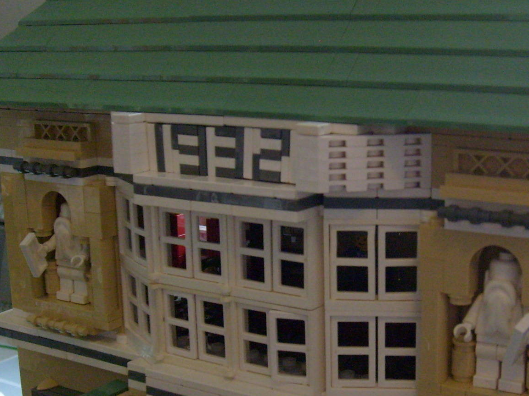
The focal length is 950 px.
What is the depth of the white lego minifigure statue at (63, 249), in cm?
38.2
